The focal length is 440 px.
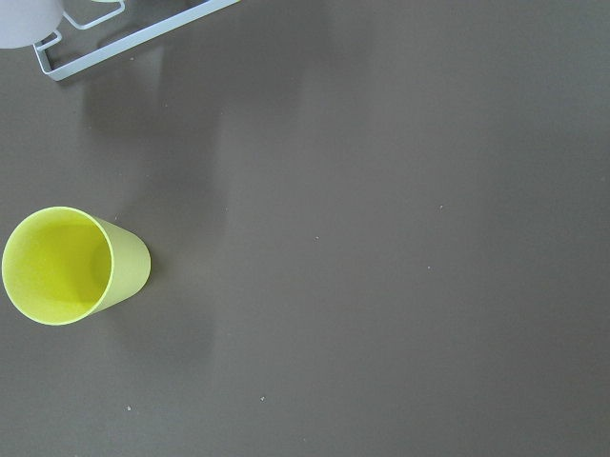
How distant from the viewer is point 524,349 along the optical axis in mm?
337

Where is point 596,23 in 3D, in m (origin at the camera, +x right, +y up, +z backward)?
(0.232, 0.166, -0.352)

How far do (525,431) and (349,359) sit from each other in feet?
0.465

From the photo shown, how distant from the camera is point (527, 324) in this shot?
33.8 centimetres

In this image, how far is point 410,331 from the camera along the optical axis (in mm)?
343

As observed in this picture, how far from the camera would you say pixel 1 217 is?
37.3cm

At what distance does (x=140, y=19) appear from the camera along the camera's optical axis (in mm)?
378

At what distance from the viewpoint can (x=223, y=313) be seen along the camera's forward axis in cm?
35.4

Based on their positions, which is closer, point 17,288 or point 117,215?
point 17,288

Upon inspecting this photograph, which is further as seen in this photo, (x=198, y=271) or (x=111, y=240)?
(x=198, y=271)

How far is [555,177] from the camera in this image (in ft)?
1.132

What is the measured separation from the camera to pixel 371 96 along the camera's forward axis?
1.180 ft

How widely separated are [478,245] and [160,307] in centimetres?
25.7

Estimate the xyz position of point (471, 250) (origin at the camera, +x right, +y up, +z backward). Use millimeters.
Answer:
(129, -15, -345)

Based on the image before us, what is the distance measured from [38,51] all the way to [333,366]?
0.361 meters

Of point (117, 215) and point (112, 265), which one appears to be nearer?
point (112, 265)

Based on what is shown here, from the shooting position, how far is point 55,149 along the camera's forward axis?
37.4 centimetres

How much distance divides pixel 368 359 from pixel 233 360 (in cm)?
10.6

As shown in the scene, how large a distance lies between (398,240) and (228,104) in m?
0.179

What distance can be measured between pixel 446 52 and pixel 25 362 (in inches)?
16.77

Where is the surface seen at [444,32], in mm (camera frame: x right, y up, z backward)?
(113, 161, -359)
